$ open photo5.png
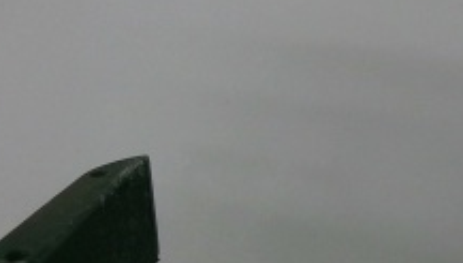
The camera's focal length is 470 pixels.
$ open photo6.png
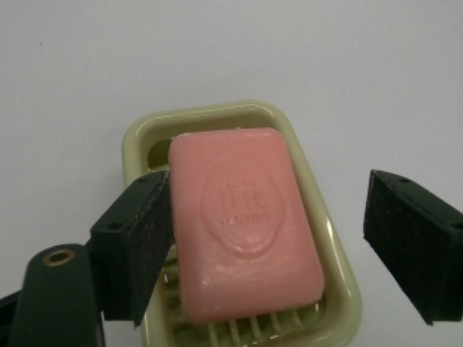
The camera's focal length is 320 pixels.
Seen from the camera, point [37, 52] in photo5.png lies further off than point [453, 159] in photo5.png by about 0.053 metres.
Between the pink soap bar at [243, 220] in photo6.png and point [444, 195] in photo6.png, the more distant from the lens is point [444, 195] in photo6.png.
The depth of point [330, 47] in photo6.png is 0.244 metres.
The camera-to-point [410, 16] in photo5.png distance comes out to 0.163 metres.
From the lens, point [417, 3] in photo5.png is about 0.166 metres away.
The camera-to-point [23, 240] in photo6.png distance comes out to 0.154 metres.
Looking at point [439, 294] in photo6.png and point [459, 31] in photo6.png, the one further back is point [459, 31] in photo6.png.
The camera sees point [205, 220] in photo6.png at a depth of 0.122 metres.
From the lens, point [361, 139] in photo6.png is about 0.202 metres away.
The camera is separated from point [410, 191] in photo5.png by 0.124 metres.
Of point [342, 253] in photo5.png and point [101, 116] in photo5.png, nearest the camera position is point [342, 253] in photo5.png.
